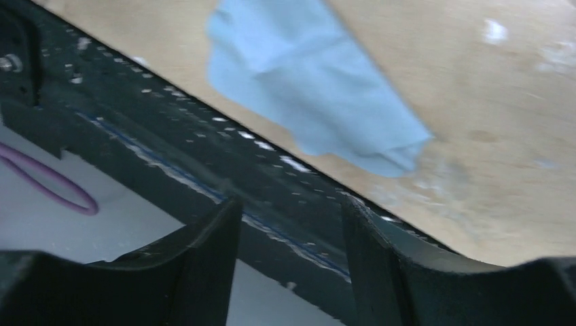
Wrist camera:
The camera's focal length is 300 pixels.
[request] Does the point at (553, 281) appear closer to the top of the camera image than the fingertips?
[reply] no
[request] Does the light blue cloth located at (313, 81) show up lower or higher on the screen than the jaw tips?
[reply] higher
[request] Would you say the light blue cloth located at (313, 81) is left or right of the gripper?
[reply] right
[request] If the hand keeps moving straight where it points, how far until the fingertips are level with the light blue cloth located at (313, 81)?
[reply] 55 mm
